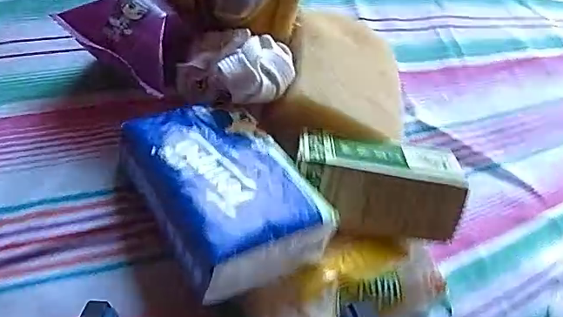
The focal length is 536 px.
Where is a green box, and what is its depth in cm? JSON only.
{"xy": [384, 186], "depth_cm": 20.1}
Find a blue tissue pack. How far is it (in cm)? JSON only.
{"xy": [223, 195], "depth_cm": 17.8}
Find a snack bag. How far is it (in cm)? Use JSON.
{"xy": [310, 313], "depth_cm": 18.6}
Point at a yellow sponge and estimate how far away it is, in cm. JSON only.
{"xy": [340, 82], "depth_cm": 22.7}
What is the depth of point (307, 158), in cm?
19.9
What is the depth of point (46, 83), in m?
0.216
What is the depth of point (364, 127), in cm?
22.1
